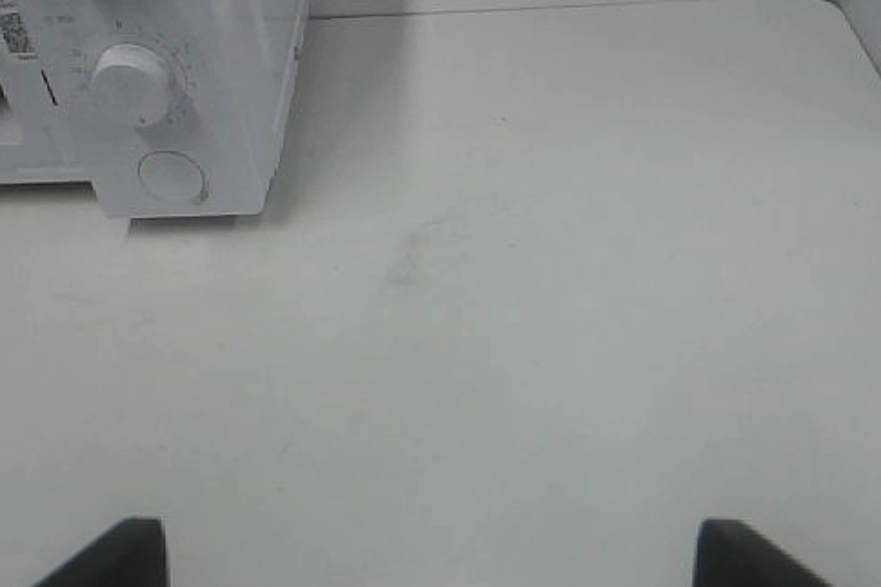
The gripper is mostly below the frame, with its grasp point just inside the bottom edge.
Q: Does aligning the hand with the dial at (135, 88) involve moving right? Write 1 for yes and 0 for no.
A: 0
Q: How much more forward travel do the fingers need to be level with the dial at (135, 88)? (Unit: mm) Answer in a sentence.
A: Measured along the approach axis, the fingertips are short of the dial at (135, 88) by 358mm.
